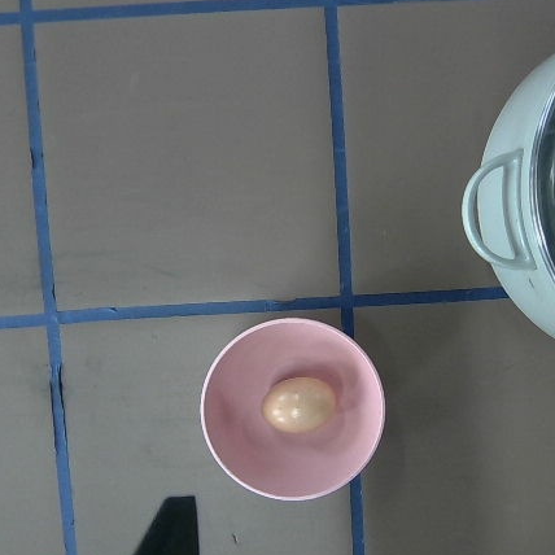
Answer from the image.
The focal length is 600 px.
Question: how far do I still have to push forward to be even with the egg at pixel column 301, row 406
Answer: Measured along the approach axis, the fingertips are short of the egg at pixel column 301, row 406 by 30.5 centimeters.

Question: Tell me which way, left or right, the TCP should go for the pot at pixel column 515, row 280.
Answer: Relative to my fingers, the pot at pixel column 515, row 280 is on my right.

Question: hmm, the egg at pixel column 301, row 406... left of my hand or right?
Answer: In this image, the egg at pixel column 301, row 406 sits on the gripper's left.

Question: How far in front of the tool tip does the pot at pixel column 515, row 280 sit along the gripper's pointing direction, ignoring sideways offset?
Answer: Looking down the gripper's axis, the fingertips are behind the pot at pixel column 515, row 280 by 25.4 centimeters.

Question: Based on the wrist camera, what up or down move of the end effector aligns it with the pot at pixel column 515, row 280?
Answer: In end-effector coordinates, the vertical delta from the gripper's pointing axis to the pot at pixel column 515, row 280 is 4.0 centimeters up.

